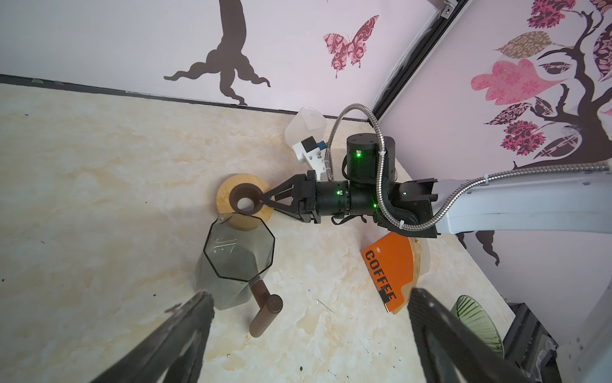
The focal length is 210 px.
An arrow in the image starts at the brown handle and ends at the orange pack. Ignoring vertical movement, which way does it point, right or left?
right

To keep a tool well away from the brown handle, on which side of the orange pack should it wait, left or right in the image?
right

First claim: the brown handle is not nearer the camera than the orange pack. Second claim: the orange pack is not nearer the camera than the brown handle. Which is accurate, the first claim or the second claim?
the second claim

